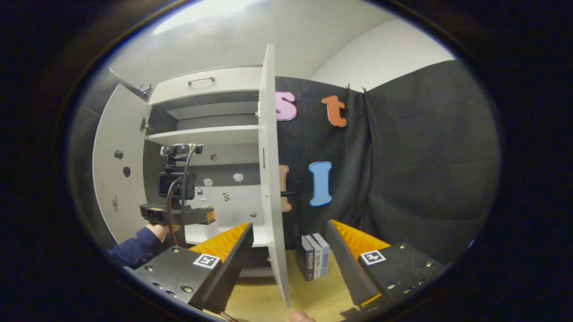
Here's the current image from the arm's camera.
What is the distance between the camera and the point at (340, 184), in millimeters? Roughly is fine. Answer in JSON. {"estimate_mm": 876}
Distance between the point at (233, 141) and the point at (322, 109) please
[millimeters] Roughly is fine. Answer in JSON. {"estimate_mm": 639}
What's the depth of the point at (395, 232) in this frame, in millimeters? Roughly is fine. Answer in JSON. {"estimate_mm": 600}
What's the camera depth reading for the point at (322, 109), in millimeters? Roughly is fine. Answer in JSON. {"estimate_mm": 891}
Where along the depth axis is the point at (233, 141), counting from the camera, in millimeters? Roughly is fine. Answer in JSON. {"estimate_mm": 611}
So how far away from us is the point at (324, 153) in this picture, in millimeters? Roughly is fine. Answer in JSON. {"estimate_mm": 865}
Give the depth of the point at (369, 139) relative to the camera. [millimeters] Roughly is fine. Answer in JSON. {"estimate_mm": 907}
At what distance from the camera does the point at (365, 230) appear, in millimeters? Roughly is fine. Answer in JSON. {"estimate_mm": 876}
